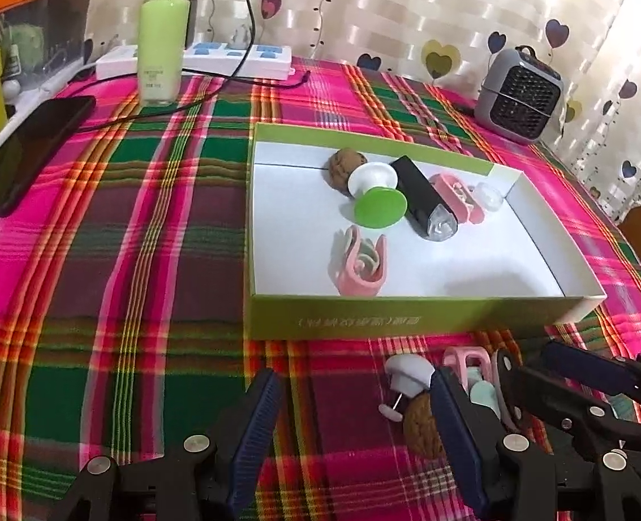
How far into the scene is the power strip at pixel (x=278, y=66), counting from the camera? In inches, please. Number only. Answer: 15
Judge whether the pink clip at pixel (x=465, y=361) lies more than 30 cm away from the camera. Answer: No.
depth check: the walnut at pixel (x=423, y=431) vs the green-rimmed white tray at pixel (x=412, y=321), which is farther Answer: green-rimmed white tray
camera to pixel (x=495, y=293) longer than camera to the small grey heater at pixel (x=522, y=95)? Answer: No.
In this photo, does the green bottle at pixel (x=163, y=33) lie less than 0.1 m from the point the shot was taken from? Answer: No.
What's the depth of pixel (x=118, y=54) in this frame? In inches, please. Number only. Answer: 13
